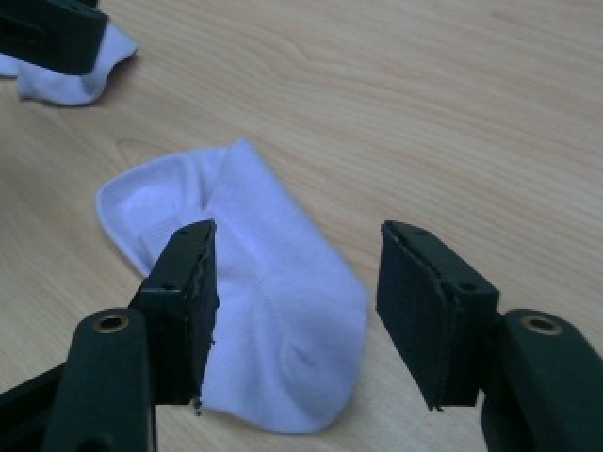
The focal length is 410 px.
Work out how far the spot at (185, 232) is from the camera's viewpoint.
=> roughly 9.6 cm
how far the sock near (270, 283) from the spot at (602, 230)
=> roughly 13.9 cm
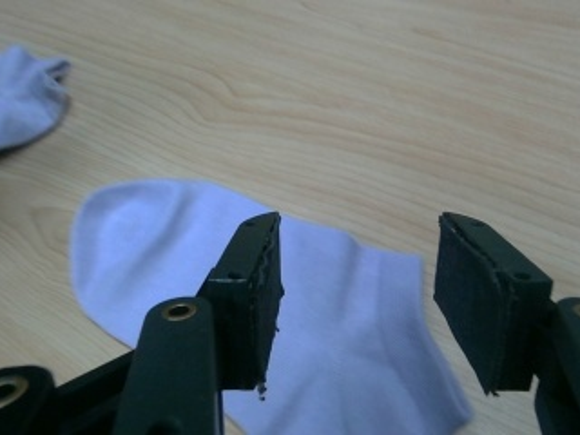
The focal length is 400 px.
Work out how far the sock near (171, 247) is from the camera's viewpoint.
=> roughly 18.3 cm
how far the spot at (339, 31) from the sock near (171, 247)
=> roughly 18.7 cm
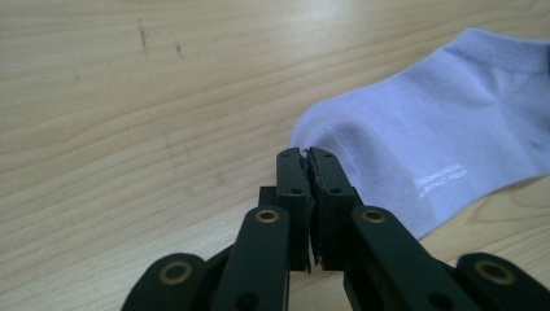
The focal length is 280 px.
Work out how far the spot at (108, 84) is from the camera's viewpoint.
=> roughly 17.0 cm
how far the sock near (448, 122) from the spot at (31, 217)
=> roughly 22.6 cm
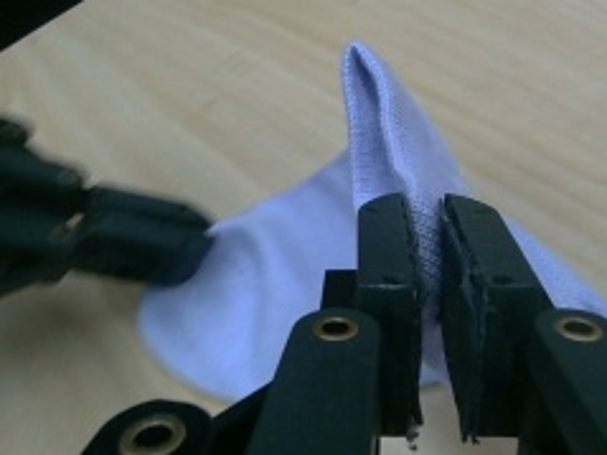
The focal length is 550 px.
Work out how far the spot at (560, 47) is from the camera's viewpoint.
=> roughly 22.0 cm
how far the spot at (509, 385) from the spot at (341, 352)
=> roughly 2.7 cm
